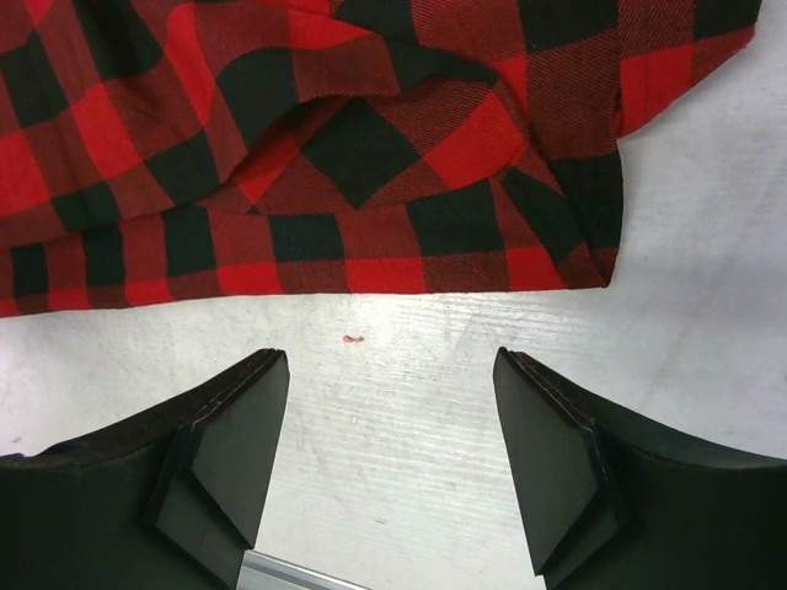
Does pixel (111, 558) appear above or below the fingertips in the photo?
In the photo, pixel (111, 558) is below the fingertips.
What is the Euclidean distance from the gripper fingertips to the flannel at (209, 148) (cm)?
It's 15 cm.
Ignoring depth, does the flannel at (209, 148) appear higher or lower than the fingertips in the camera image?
In the camera image, the flannel at (209, 148) appears higher than the fingertips.
